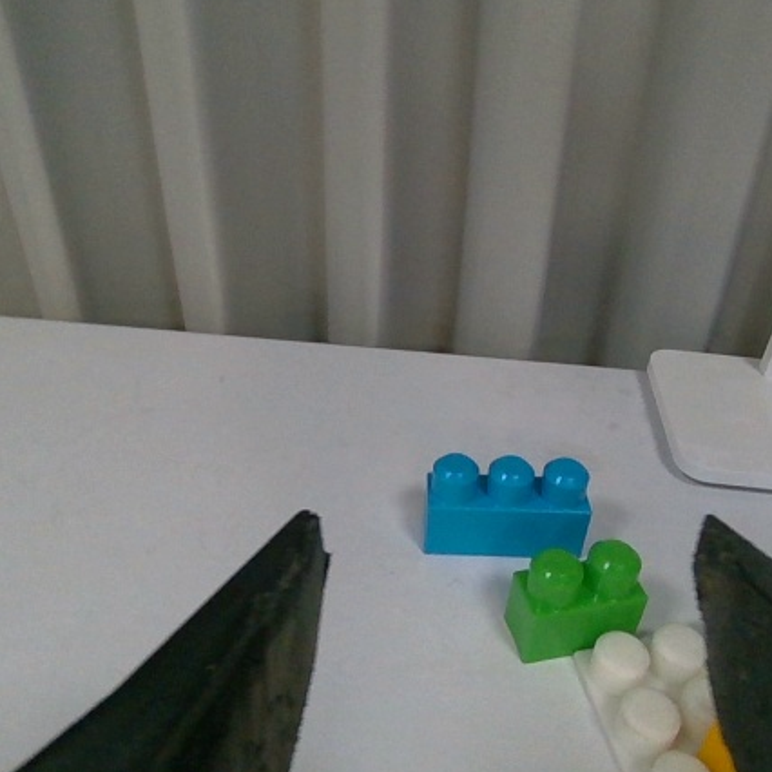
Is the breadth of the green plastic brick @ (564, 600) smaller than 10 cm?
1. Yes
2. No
1
